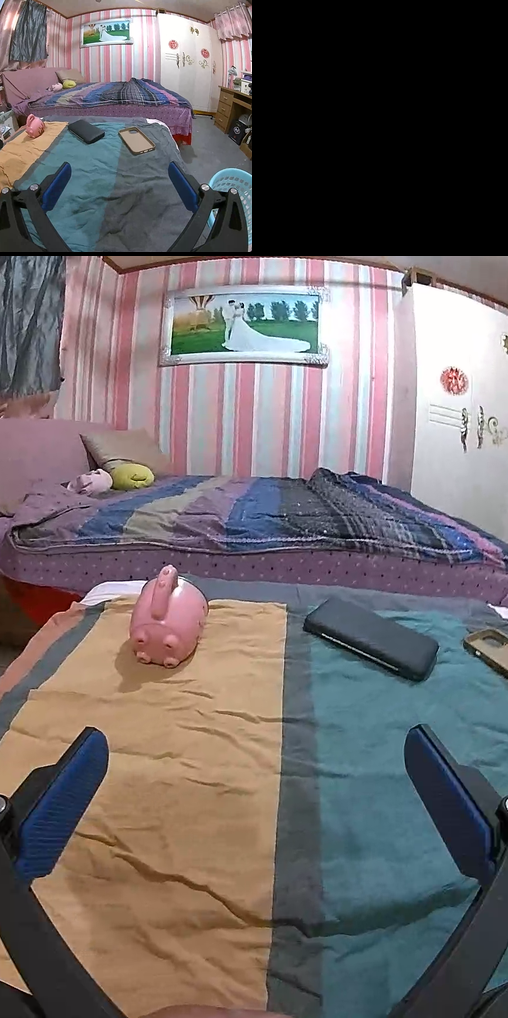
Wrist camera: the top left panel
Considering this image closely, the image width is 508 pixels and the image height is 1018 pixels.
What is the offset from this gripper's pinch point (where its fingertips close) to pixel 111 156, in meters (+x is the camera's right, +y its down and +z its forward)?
(-0.032, 0.044, 0.186)

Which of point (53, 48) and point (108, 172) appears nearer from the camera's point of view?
point (108, 172)

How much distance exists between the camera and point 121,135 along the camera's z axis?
39.8 centimetres

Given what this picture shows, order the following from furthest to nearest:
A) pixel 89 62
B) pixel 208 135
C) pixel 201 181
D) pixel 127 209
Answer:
pixel 89 62 → pixel 208 135 → pixel 201 181 → pixel 127 209

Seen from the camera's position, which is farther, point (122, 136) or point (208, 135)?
point (208, 135)

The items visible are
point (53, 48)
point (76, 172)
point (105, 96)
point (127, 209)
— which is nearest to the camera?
point (127, 209)

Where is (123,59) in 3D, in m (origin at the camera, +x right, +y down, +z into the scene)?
(-0.029, -1.539, 2.494)

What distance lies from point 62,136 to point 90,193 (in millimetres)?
278

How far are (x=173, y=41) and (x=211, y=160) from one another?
82.61 inches

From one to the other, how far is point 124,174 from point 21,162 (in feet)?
1.032

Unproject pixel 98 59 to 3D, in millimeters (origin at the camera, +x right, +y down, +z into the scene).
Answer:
(-639, -1587, 2515)

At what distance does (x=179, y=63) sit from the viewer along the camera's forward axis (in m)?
1.896

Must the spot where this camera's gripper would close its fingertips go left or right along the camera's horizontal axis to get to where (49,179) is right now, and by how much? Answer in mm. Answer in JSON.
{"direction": "left", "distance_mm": 52}

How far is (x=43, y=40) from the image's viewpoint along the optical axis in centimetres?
138.3

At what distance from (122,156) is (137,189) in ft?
0.377

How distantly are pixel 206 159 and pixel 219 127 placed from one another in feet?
3.576

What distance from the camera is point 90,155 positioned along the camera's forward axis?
317mm

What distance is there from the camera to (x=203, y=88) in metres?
2.009

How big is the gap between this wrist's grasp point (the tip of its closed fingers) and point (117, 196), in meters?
0.112

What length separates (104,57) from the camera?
98.04 inches

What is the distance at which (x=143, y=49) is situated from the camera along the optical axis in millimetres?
2346

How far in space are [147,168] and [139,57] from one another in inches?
108.75

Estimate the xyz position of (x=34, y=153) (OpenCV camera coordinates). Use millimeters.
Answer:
(-297, 89, 297)

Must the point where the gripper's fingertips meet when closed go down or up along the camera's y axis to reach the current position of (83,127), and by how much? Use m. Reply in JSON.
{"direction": "up", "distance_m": 0.034}

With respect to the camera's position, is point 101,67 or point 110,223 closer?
point 110,223

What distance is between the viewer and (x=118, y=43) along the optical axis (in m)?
2.328

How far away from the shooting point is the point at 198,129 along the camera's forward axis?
5.297 feet
